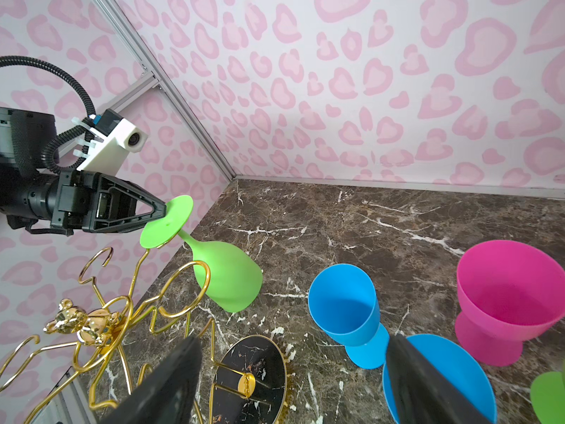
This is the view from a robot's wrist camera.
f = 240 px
At what distance from the camera does the spot at (x=278, y=217) appear (cm)? Just the number. -> 67.9
Along the viewing direction, how far away is the spot at (x=19, y=320) (cm)? Just the number. -> 60.3
how far the spot at (x=452, y=62) from the spot at (x=278, y=217)
I need it in cm. Just the number. -> 48.3
Distance of the spot at (x=542, y=226) relative to the spot at (x=52, y=208) (cm)? Just the number. -> 70.5
Range to the spot at (x=52, y=208) (cm)? Just the number. -> 28.9
Tell me how far into the scene the spot at (x=452, y=62) sits, measured from the camera. I need it in cm. Just the number. -> 36.9
Let me know the depth of the spot at (x=542, y=226). I need it in cm. Just the number. -> 37.4
Which is nearer to us in this shot, the spot at (x=378, y=59) or the spot at (x=280, y=274)? -> spot at (x=378, y=59)
